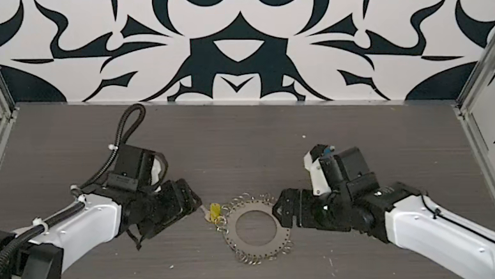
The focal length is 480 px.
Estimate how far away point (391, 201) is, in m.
0.648
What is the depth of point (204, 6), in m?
1.057
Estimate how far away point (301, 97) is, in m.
1.267
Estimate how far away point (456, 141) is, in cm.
120.5
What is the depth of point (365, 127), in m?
1.259
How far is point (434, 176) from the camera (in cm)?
111.9
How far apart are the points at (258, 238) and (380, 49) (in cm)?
55.0
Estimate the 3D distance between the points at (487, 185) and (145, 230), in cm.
79.9
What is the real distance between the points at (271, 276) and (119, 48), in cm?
62.2
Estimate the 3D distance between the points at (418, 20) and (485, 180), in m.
0.403
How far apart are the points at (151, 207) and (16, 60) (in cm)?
60.7
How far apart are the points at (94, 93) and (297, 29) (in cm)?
53.4
